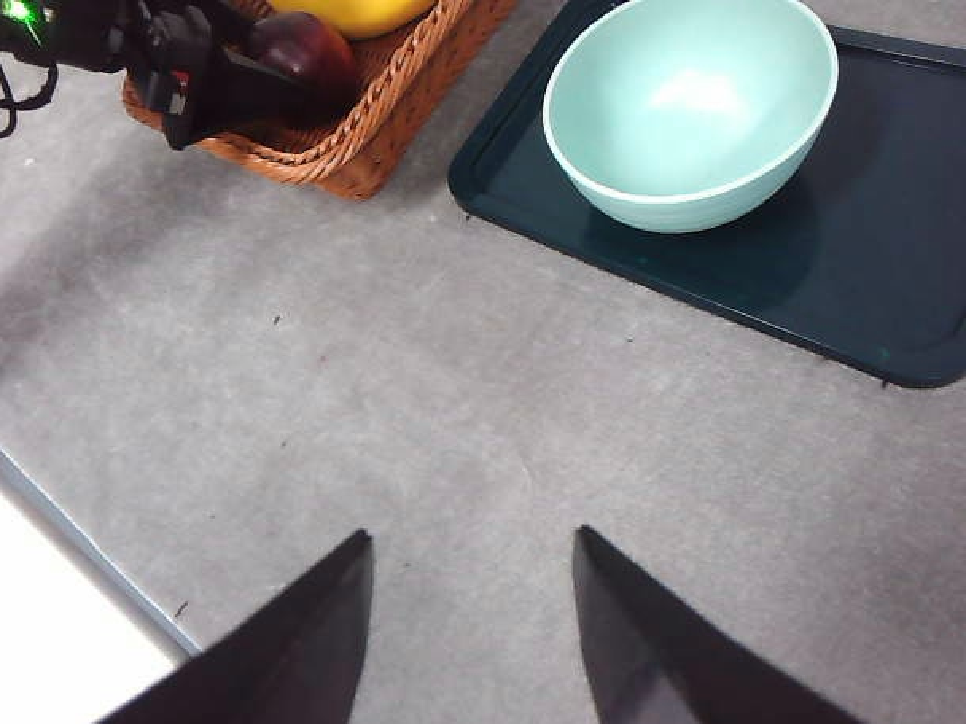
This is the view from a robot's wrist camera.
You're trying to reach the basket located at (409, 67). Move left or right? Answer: Left.
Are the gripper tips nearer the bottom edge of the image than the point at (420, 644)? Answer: No.
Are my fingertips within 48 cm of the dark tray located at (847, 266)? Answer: Yes.
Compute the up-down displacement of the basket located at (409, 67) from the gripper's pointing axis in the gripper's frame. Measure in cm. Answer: Up 8.8 cm.
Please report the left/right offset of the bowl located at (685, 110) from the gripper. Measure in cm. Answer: Right 10.8 cm.
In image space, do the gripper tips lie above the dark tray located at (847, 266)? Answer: No.
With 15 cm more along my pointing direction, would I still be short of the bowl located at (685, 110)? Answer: Yes.
